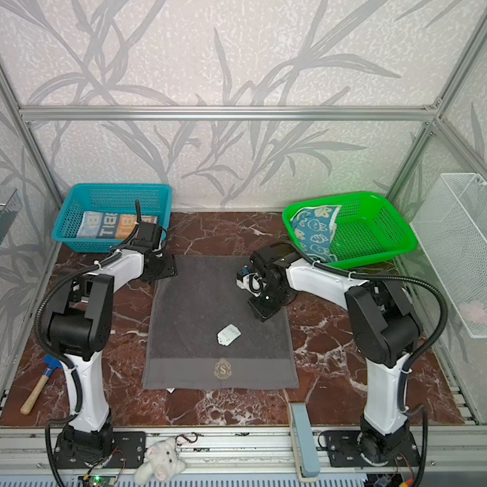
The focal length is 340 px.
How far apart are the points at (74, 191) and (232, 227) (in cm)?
57.0
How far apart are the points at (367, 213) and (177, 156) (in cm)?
69.5
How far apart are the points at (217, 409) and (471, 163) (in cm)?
87.1
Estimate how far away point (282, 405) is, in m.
0.82
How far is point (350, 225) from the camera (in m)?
1.19
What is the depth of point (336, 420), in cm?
79.7
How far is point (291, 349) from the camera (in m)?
0.90
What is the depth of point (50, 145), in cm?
106.3
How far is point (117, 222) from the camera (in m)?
1.18
